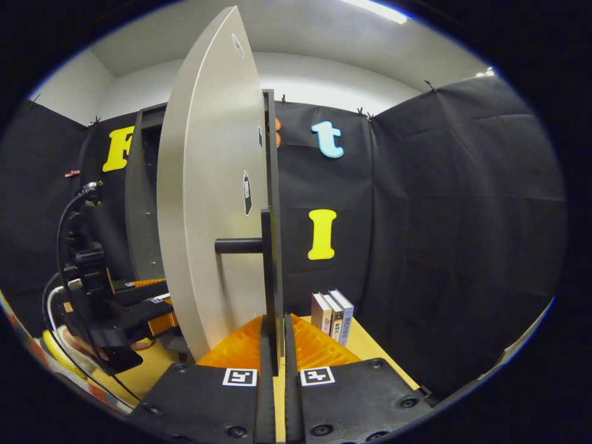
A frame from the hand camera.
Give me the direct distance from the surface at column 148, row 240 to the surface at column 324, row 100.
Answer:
134.0 centimeters.
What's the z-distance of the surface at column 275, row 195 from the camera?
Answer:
39.2 centimeters.
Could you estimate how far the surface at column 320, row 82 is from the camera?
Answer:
110.5 centimeters.
